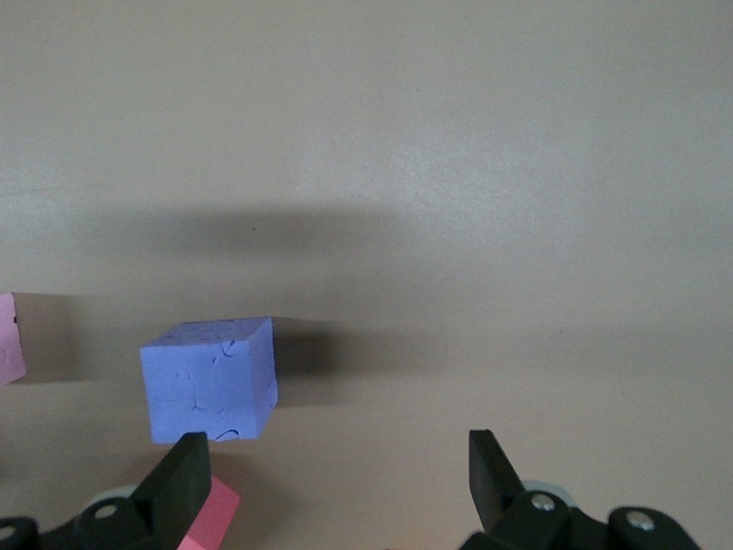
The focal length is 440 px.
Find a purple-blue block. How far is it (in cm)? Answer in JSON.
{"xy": [210, 369], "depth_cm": 25.0}
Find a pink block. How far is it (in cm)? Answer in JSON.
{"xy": [212, 521], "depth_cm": 28.7}
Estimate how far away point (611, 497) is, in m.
0.328
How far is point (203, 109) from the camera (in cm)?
28.6
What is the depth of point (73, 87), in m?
0.283
